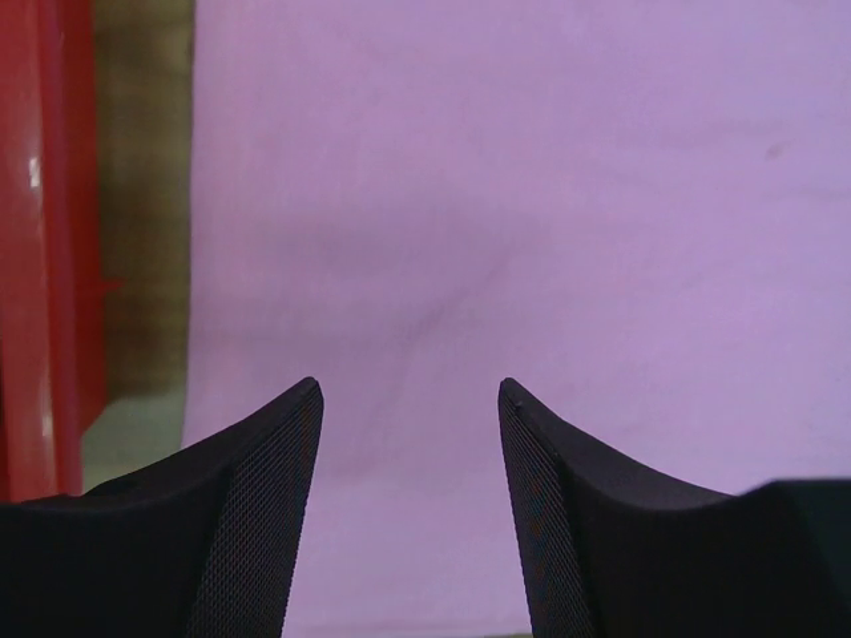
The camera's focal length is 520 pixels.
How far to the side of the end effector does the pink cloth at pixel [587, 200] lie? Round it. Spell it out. Eight centimetres to the right
